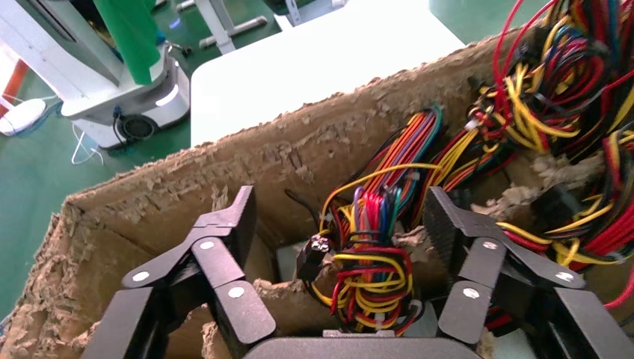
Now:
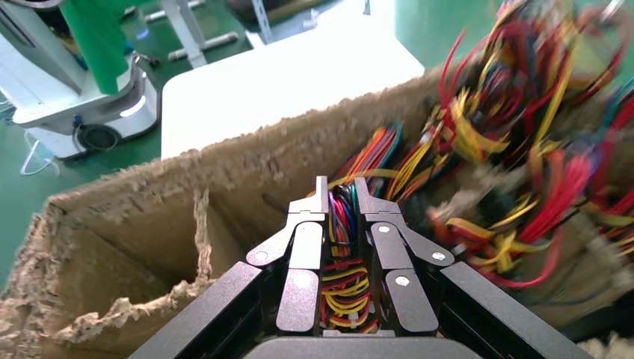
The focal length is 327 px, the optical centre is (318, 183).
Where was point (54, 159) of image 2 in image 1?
[98, 149]
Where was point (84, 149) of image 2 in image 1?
[124, 139]
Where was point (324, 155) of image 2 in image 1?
[352, 146]
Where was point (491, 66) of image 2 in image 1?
[558, 34]
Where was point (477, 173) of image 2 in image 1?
[534, 167]
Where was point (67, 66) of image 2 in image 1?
[105, 58]
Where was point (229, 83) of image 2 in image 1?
[256, 68]
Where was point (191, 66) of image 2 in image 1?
[220, 53]
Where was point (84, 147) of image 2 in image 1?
[124, 137]
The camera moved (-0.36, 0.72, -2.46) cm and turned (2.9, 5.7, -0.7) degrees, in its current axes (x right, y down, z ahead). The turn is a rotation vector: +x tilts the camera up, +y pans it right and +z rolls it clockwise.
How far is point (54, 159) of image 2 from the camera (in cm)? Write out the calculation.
Match in image 1: (98, 149)
Lens distortion: small
Without the rotation = (98, 149) rotated by (-2.9, -5.7, 0.7) degrees = (49, 161)
Parallax in x = 49 − 54 = -5 px, too small to triangulate
Depth by eye ≈ 187.1 cm
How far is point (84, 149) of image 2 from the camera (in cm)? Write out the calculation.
Match in image 1: (124, 139)
Lens distortion: small
Without the rotation = (124, 139) rotated by (-2.9, -5.7, 0.7) degrees = (79, 151)
Parallax in x = 79 − 84 = -5 px, too small to triangulate
Depth by eye ≈ 180.3 cm
